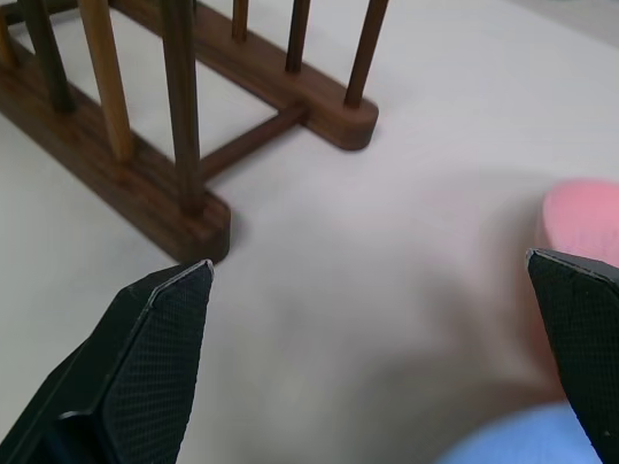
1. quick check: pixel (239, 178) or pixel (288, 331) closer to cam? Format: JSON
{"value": "pixel (288, 331)"}
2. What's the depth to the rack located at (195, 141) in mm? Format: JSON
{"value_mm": 157}
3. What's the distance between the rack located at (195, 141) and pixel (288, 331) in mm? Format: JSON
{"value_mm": 73}
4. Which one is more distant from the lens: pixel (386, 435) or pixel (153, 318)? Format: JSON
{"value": "pixel (386, 435)"}
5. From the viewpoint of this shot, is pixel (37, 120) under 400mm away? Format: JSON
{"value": true}
